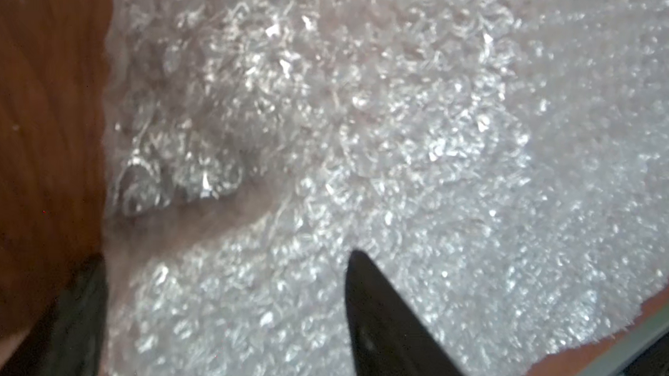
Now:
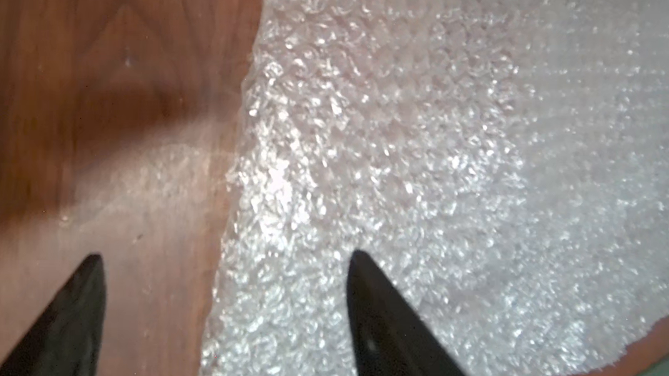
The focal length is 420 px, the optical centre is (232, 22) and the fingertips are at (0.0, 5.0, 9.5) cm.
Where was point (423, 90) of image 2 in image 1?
[392, 64]
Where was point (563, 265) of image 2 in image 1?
[574, 235]
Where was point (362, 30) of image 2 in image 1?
out of view
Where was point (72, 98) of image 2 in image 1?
out of view
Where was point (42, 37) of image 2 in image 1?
out of view
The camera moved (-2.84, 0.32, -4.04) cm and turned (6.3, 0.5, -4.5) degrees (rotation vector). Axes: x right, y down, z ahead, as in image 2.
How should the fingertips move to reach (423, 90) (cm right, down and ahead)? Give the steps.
Same point in image 1: (392, 64)
Lens distortion: small
With the camera's turn undone = (392, 64) rotated by (-6.3, -0.5, 4.5) degrees = (385, 124)
Parallax in x = 385 - 423 = -38 px
Pixels from centre = 385 - 232 = 153 px
Depth = (focal length * move right - pixels from centre * move ahead) / parallax = (420 * (-2.84) - 153 * (-4.04)) / (-38) = (-1192.8 - (-618.12)) / (-38) = -574.68 / (-38) = 15.1 cm
Right of the camera = (x - centre x) * depth / focal length = (423 - 232) * 15.1 / 420 = 6.9 cm
Down from the camera = (y - centre y) * depth / focal length = (90 - 22) * 15.1 / 420 = 2.4 cm
From the fingertips = (right, down, depth) - fingertips = (6.9, 2.4, 15.1) - (0.0, 5.0, 9.5) = (6.9, -2.6, 5.6) cm
Between the fingers? no
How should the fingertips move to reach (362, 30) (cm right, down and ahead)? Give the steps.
Same point in image 1: out of view, so can't triangulate
Depth by eye ≈ 13.5 cm
Right of the camera = (x - centre x) * depth / focal length = (362 - 232) * 13.5 / 420 = 4.2 cm
Down from the camera = (y - centre y) * depth / focal length = (30 - 22) * 13.5 / 420 = 0.3 cm
From the fingertips = (right, down, depth) - fingertips = (4.2, 0.3, 13.5) - (0.0, 5.0, 9.5) = (4.2, -4.7, 4.0) cm
Between the fingers? no
